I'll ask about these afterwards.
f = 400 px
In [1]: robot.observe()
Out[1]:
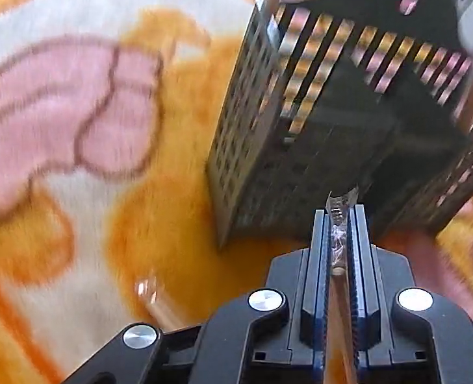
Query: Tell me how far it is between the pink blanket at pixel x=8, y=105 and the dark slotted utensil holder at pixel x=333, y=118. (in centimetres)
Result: 21.7 cm
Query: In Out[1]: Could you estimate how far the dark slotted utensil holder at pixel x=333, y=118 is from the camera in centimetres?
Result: 16.0 cm
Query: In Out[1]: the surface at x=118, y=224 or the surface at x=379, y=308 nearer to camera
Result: The surface at x=379, y=308
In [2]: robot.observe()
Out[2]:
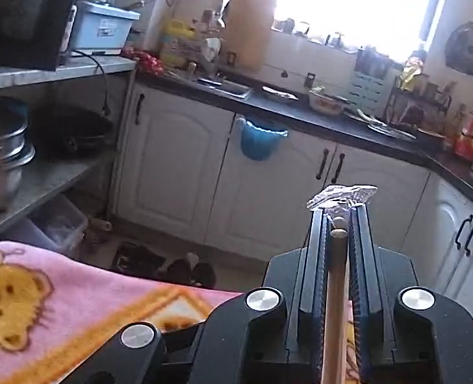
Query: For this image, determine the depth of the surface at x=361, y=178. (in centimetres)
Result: 151.9 cm
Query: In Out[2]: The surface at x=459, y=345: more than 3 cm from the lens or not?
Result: Yes
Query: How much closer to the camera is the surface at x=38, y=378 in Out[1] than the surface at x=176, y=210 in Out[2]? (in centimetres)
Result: 150.6 cm
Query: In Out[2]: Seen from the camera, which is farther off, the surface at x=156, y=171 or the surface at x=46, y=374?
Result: The surface at x=156, y=171
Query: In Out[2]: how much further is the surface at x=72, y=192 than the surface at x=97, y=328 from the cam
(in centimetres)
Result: 103.9 cm
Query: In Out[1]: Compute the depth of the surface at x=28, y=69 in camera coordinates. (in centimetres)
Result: 26.4 cm
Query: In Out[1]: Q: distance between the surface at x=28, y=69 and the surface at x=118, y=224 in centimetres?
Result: 14.6 cm
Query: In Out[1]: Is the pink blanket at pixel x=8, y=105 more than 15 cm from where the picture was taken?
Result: Yes
